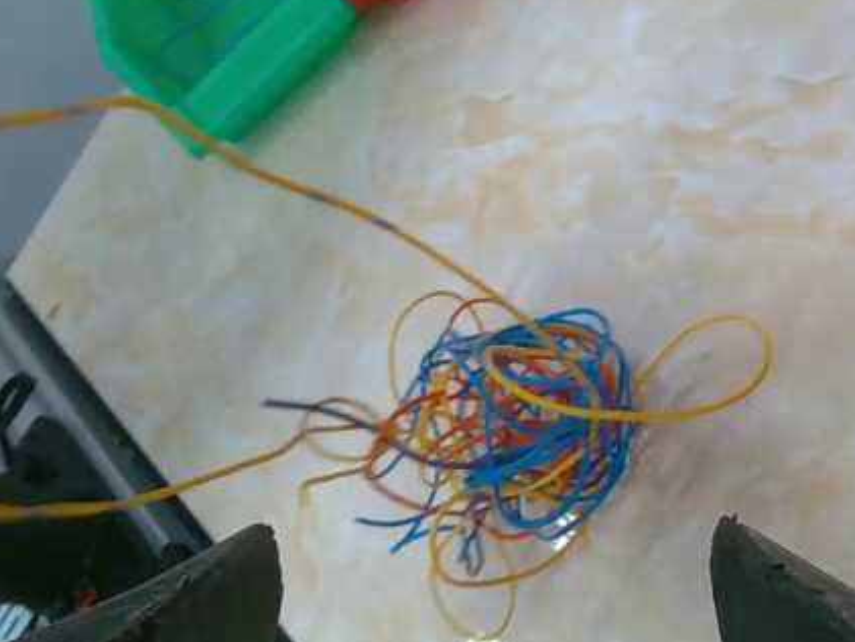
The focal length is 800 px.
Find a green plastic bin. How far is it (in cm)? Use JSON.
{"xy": [214, 27], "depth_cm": 51.0}
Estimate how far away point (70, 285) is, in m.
0.524
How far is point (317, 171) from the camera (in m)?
0.427
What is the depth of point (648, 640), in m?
0.274
